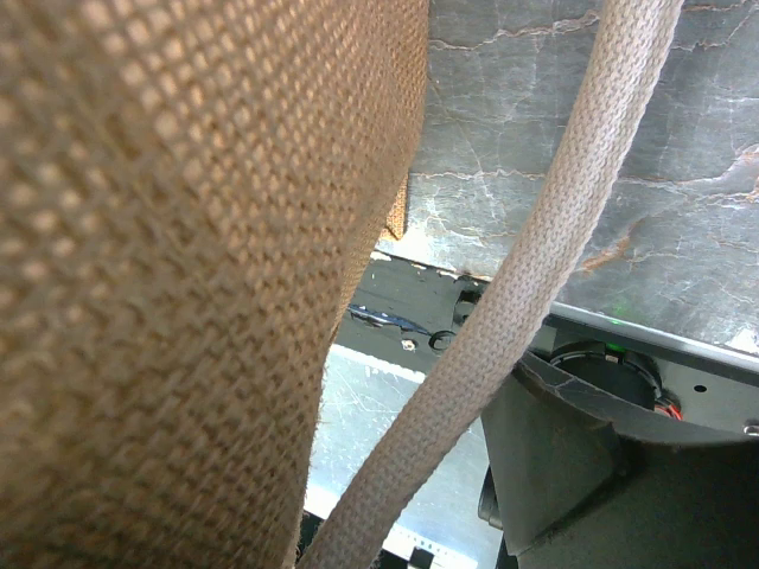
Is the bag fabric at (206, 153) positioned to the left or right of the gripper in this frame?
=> Left
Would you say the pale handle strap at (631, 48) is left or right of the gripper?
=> Right
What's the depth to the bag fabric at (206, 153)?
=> 5.6cm
